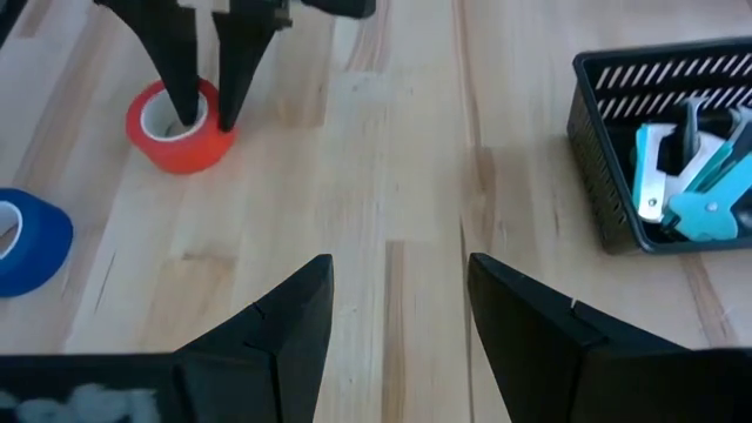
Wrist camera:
[request] To stop the blue tape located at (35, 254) from being pushed sideways into the orange-red tape roll, which side of the blue tape should a stopper go on, right or left, as the camera sees it?
[reply] Right.
[request] When a scanner sweeps this picture from top to bottom, does it reach the orange-red tape roll earlier than the blue tape?
[reply] Yes.
[request] If a cloth were dragged sideways across the view toward the right, which would be the final one it met, the blue tape or the orange-red tape roll?
[reply] The orange-red tape roll.
